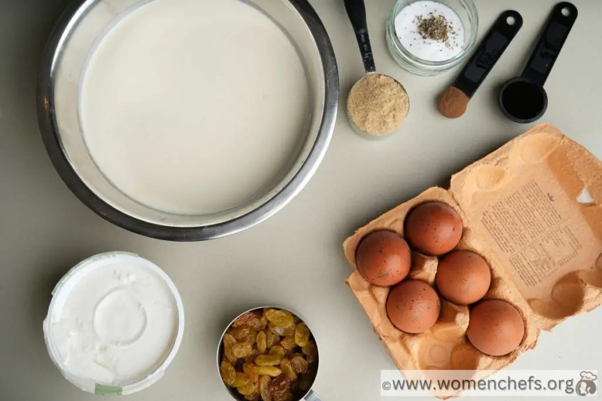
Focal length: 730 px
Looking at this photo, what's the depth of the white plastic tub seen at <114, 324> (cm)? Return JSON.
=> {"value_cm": 54.6}
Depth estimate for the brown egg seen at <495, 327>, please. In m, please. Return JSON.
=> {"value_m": 0.543}
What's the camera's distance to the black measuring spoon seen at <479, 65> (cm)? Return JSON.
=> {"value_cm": 60.6}
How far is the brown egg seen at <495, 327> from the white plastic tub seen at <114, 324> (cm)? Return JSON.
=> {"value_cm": 28.5}
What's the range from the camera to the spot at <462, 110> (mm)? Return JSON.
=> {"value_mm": 599}
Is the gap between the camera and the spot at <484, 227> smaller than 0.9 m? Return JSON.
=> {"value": true}
